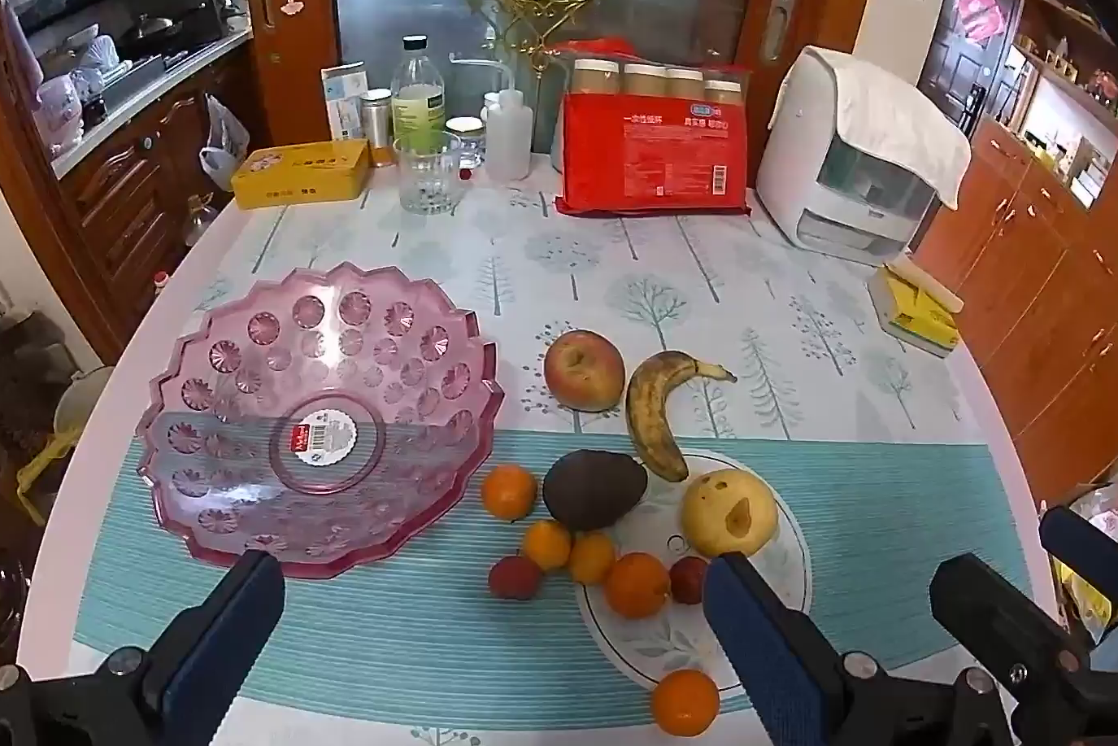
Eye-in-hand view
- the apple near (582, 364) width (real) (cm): 6
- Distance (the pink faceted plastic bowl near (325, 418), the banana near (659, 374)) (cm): 28
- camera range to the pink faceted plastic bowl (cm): 40
